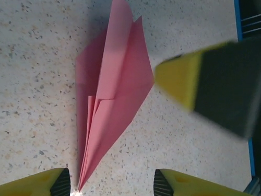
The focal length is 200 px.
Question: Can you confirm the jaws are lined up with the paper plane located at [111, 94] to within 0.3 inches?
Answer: No

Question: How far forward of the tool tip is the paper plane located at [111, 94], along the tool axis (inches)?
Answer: 5.3 inches

